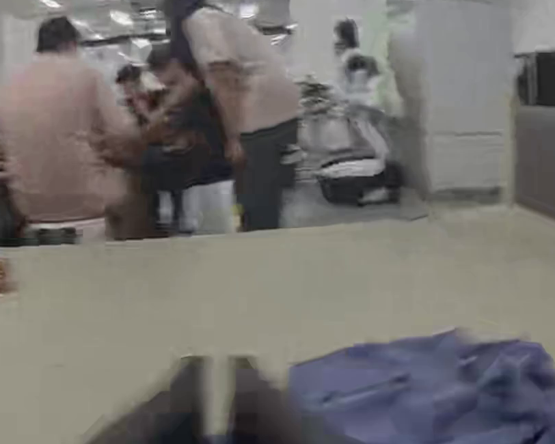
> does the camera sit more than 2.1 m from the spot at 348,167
yes
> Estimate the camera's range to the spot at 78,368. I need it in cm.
about 50.0 cm
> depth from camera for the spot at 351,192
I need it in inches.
about 126.0 in
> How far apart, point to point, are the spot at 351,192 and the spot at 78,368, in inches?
about 113.6 in
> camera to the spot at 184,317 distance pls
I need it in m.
about 0.660 m
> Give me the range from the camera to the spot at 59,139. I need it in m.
about 1.212 m
